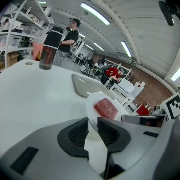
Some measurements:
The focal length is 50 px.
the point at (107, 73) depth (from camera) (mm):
1628
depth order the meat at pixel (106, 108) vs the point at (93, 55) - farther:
point at (93, 55)
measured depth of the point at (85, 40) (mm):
4483
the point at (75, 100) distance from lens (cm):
21.7
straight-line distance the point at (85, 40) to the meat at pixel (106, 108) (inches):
270.0
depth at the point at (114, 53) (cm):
376.6
